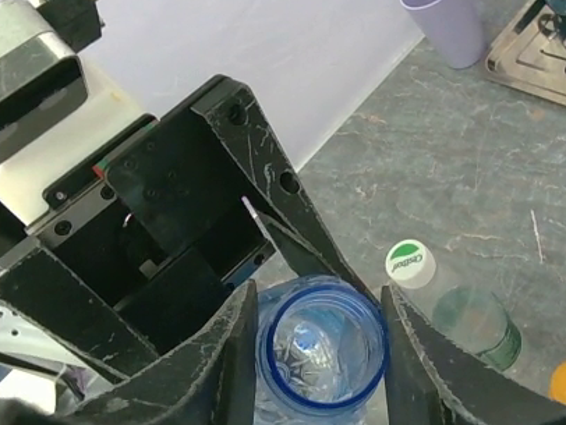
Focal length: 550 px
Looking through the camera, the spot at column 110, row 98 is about 21.3 cm away.
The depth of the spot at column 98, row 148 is 20.9 cm.
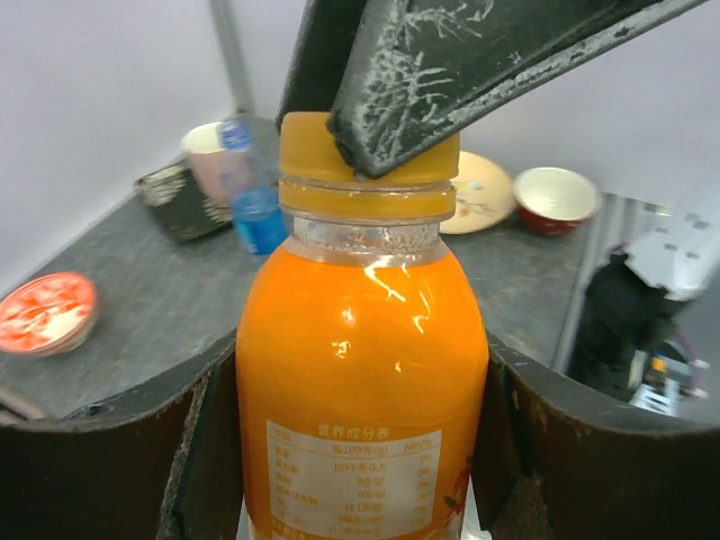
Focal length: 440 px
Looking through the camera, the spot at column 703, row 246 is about 37.8 cm away.
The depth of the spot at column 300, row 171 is 9.0 cm.
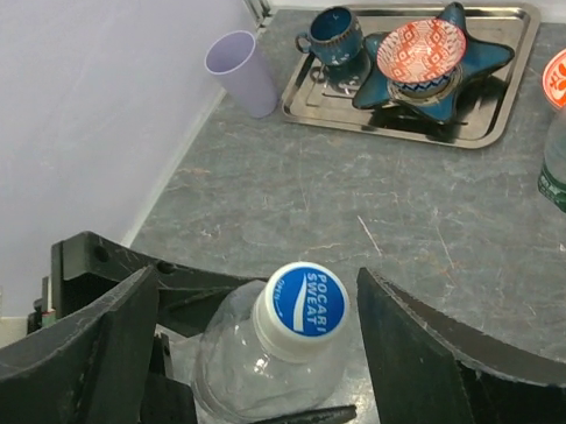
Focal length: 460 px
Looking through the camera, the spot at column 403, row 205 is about 61.3 cm away.
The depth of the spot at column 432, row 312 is 10.7 cm.
